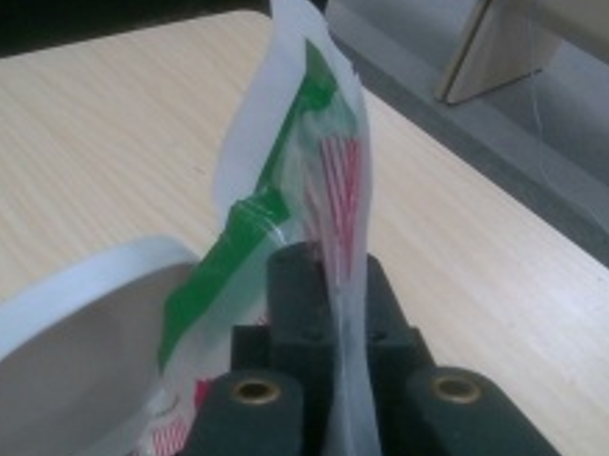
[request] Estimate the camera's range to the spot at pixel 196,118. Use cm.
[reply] roughly 47.3 cm
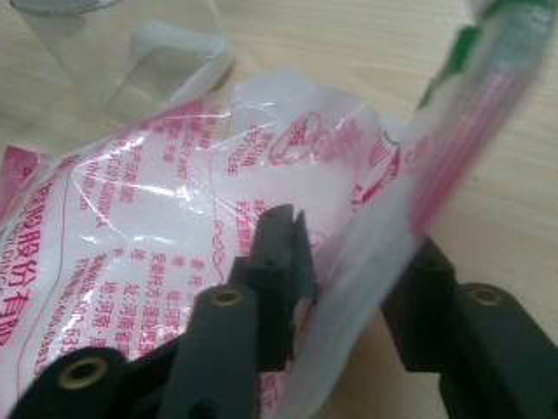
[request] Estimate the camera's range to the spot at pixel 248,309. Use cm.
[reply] roughly 6.3 cm
